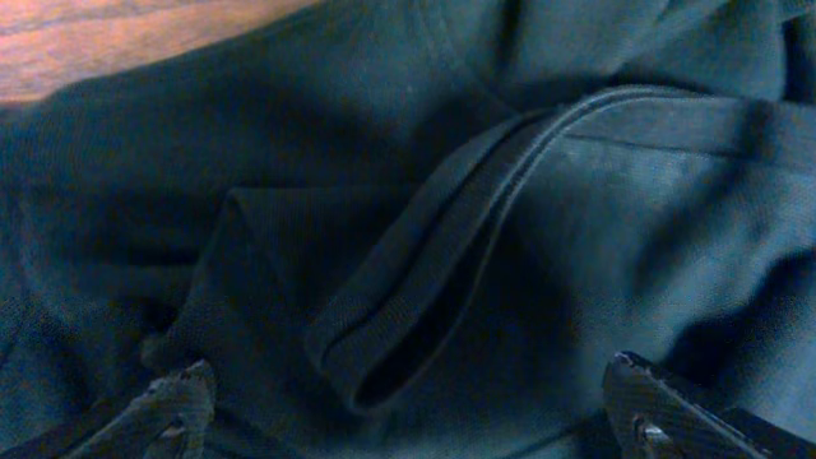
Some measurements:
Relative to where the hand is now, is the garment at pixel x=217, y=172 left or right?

left

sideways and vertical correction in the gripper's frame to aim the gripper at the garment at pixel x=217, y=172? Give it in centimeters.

5.7 cm to the left; 3.3 cm up

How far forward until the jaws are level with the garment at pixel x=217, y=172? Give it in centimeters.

4.7 cm

